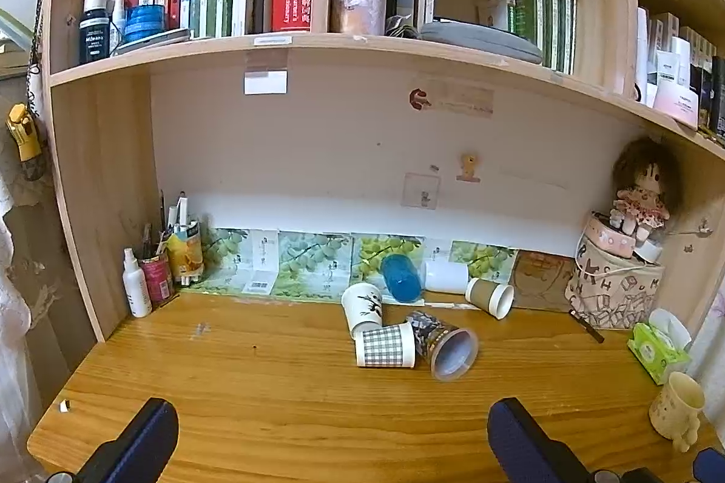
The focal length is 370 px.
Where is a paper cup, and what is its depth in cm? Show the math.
Pixel: (360, 300)
Edges: (345, 313), (381, 303)
Size in the image = √((381 - 345)² + (313 - 303)²) = 37 px
Actual size ≈ 6.6 cm
Depth = focal length · actual size / size in the image = 370 · 6.6 / 37 = 66.0 cm
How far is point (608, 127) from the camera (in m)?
0.58
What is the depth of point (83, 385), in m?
0.50
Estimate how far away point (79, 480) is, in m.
0.07
